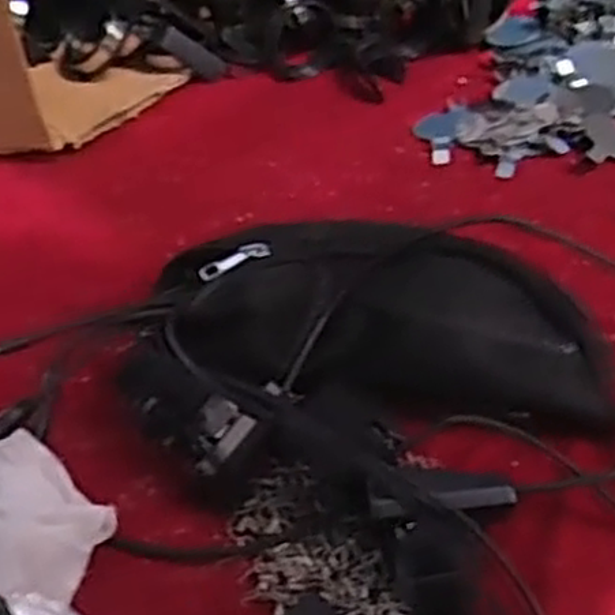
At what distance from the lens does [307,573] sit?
1.553ft

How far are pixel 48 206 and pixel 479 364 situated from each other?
38.7 centimetres

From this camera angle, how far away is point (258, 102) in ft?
2.891

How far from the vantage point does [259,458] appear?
1.739 feet

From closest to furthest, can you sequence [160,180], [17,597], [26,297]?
[17,597] < [26,297] < [160,180]

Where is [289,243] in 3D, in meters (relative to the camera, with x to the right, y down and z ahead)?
(-0.010, -0.036, 0.560)

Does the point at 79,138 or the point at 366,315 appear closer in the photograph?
the point at 366,315

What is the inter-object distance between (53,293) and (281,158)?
0.731 ft

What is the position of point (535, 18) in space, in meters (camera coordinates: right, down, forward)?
(0.225, -0.284, 0.971)

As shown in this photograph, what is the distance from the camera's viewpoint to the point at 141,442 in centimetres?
55.2

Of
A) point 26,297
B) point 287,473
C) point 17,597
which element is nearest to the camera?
point 17,597

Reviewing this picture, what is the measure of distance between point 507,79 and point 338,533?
0.555 m

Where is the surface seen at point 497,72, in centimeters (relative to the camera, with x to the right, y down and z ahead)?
(17.8, -21.9, 92.1)

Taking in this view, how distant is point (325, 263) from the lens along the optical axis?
0.559 metres

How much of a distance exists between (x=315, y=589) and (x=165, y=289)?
0.209m

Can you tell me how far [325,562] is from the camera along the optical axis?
0.477m

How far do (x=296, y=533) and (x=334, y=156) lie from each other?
0.404 meters

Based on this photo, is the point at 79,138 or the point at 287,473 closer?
the point at 287,473

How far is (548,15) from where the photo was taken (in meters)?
0.957

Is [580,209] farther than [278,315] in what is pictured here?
Yes

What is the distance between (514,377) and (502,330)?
0.027m

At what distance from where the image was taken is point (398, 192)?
776 millimetres

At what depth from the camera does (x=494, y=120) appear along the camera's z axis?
0.843m
